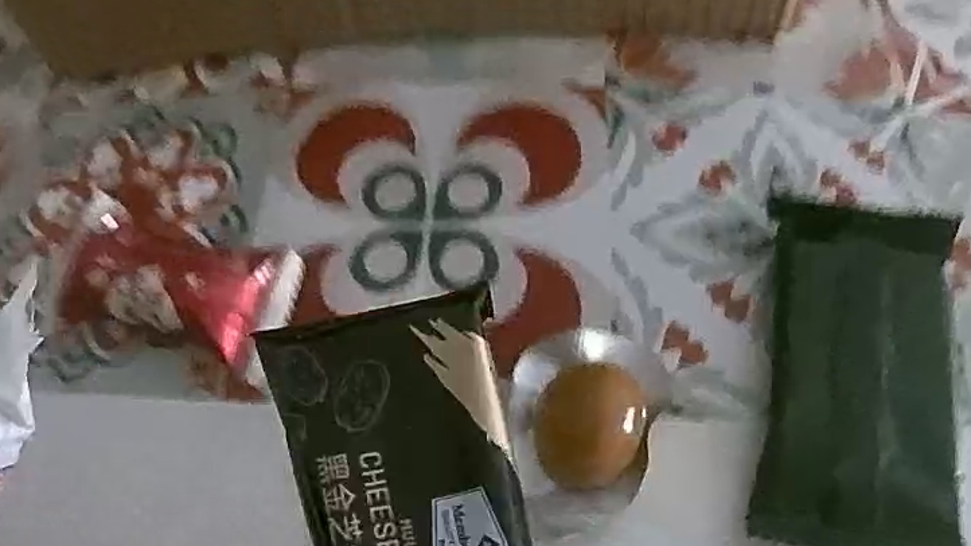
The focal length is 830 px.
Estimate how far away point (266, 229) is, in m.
0.210
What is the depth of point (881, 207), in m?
0.195
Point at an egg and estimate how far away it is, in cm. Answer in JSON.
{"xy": [593, 416], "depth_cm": 16.7}
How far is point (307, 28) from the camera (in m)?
0.222
